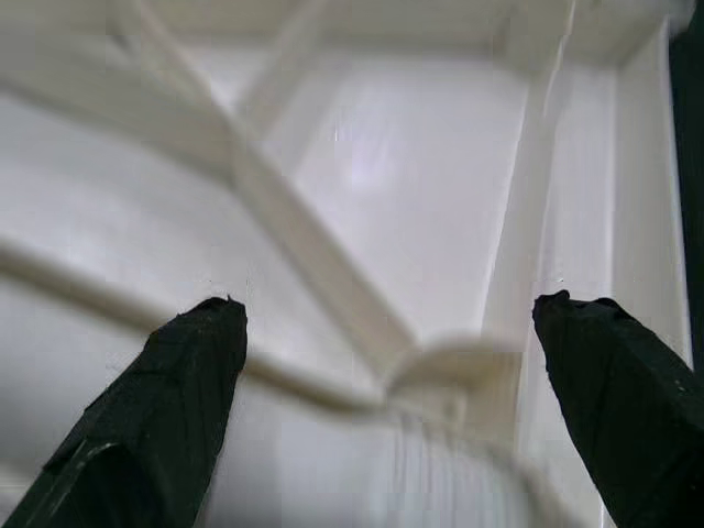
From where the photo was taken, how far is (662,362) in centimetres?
6.9

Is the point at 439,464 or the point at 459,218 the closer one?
the point at 439,464

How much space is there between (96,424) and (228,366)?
1.31 inches

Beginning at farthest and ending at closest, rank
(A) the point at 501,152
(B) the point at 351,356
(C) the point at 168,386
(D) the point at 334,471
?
1. (A) the point at 501,152
2. (B) the point at 351,356
3. (D) the point at 334,471
4. (C) the point at 168,386

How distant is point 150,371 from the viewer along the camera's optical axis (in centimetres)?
6.9

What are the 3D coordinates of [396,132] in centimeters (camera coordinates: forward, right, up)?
(21.0, 2.2, 5.8)

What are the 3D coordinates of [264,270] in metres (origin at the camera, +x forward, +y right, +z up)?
(0.163, -0.031, -0.005)

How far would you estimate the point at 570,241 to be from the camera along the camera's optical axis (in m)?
0.196

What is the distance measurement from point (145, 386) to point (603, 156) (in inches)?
9.54

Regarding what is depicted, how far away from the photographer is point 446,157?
0.206 meters

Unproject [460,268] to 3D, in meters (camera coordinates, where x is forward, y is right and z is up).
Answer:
(0.181, 0.045, -0.005)

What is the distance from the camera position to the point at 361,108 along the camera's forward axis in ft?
0.705

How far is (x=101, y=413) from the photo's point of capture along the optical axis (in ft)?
0.206

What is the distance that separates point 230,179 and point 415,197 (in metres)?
0.077

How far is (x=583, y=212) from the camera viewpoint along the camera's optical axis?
20.7 cm

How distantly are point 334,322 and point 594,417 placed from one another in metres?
0.093

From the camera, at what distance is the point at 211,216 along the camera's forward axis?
0.171m

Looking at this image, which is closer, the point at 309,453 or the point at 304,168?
the point at 309,453

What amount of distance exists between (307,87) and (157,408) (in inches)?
7.20

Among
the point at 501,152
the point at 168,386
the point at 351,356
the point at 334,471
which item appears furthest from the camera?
the point at 501,152

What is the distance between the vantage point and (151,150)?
0.597 feet

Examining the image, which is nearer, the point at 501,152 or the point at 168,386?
the point at 168,386

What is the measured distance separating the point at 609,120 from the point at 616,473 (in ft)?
0.751
